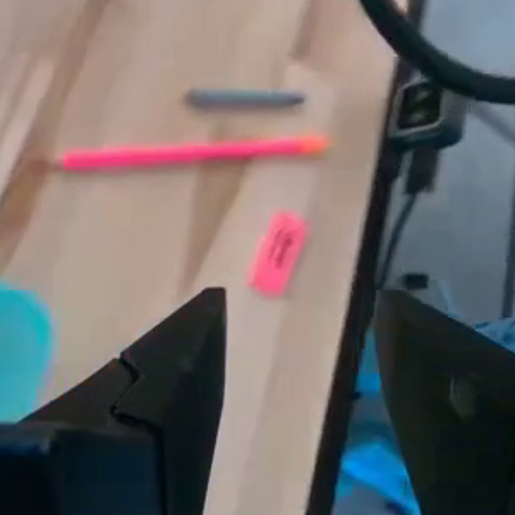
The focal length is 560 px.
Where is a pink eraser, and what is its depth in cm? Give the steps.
Position in the image: (280, 248)
Endpoints: (264, 292), (293, 215)
Size in the image = √((293 - 264)² + (292 - 215)²) = 82 px
Real size ≈ 5.3 cm
Depth = focal length · real size / size in the image = 560 · 5.3 / 82 = 36.2 cm
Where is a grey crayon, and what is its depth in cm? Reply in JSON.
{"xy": [205, 96], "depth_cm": 33.2}
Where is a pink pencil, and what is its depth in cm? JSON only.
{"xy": [311, 145], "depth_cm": 37.3}
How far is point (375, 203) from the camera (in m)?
0.409
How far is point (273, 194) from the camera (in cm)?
35.6
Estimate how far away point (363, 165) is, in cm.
40.7
